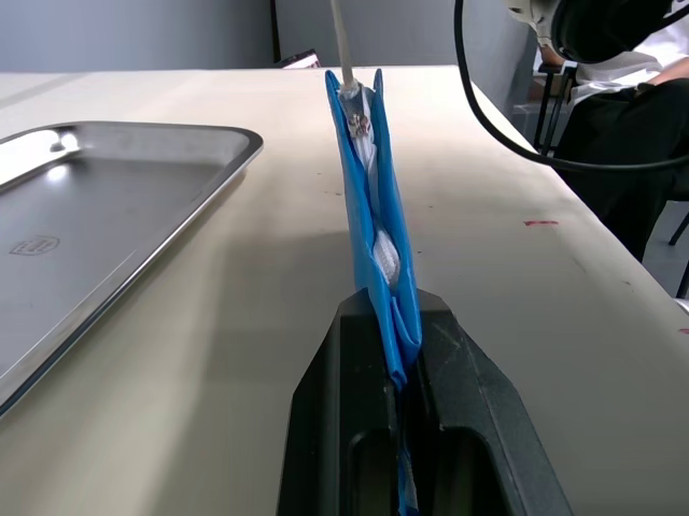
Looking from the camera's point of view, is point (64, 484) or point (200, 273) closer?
point (64, 484)

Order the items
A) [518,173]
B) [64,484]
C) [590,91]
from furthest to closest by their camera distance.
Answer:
1. [590,91]
2. [518,173]
3. [64,484]

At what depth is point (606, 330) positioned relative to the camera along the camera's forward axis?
17.9cm

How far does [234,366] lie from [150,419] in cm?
3.5

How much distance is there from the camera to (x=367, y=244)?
84mm

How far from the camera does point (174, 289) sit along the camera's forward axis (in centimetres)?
21.2

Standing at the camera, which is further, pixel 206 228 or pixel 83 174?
pixel 83 174

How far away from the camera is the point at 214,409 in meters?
0.153

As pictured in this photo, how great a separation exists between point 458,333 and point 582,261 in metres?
0.185

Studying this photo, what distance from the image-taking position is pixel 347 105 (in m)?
0.110

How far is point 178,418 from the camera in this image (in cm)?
15.2

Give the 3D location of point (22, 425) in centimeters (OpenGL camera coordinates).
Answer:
(-11.7, -6.0, -14.9)

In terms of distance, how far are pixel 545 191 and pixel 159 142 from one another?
0.303 m

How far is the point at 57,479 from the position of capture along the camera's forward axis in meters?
0.135

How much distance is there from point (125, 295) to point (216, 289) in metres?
0.044

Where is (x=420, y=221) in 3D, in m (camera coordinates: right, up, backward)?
(0.046, 0.022, -0.264)

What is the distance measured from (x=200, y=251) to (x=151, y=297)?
0.140ft

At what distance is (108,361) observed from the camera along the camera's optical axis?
0.174m

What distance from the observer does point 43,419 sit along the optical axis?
15.2 cm

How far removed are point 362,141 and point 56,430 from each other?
14.8 centimetres

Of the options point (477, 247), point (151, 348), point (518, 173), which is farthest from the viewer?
point (518, 173)

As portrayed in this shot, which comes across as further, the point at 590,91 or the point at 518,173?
the point at 590,91

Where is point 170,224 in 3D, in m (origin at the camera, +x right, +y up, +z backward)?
(-0.091, 0.018, -0.217)
